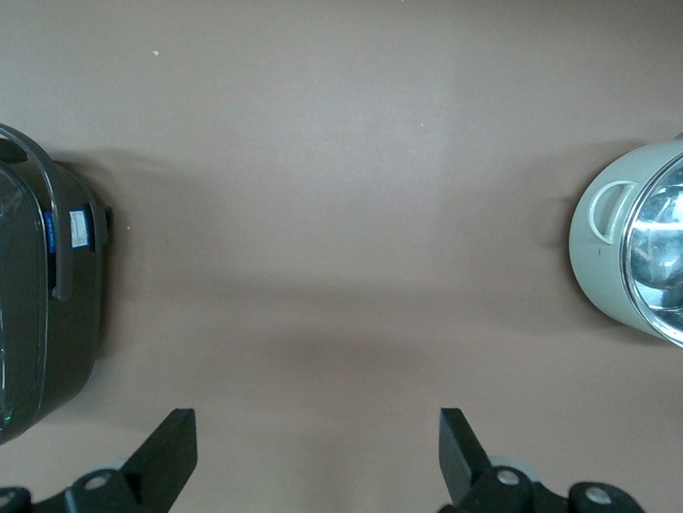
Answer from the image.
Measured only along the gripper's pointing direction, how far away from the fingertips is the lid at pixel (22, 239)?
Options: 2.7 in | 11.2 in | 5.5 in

11.2 in

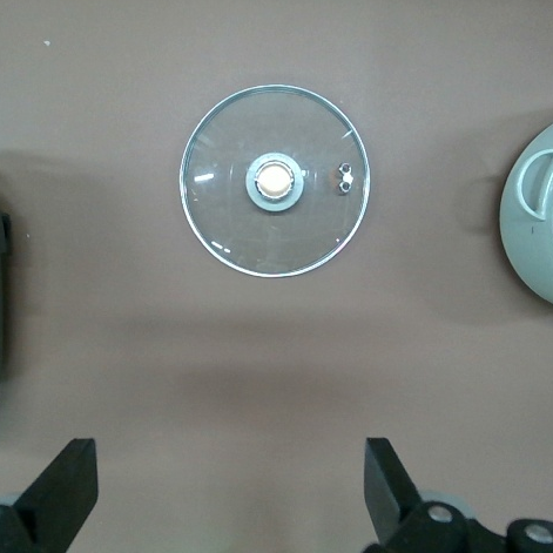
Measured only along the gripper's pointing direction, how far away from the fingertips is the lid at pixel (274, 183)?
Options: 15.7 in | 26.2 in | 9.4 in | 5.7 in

15.7 in

